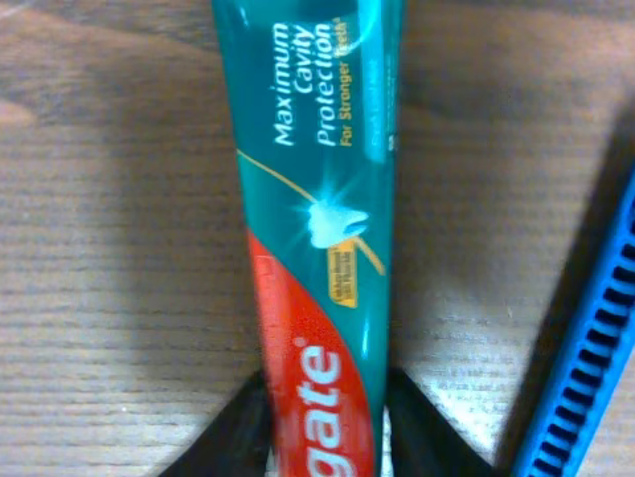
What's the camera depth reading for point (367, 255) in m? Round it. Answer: 0.07 m
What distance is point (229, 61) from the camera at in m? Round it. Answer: 0.07 m
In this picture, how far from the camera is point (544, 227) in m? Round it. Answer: 0.09 m
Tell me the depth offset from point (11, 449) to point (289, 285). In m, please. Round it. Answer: -0.03 m
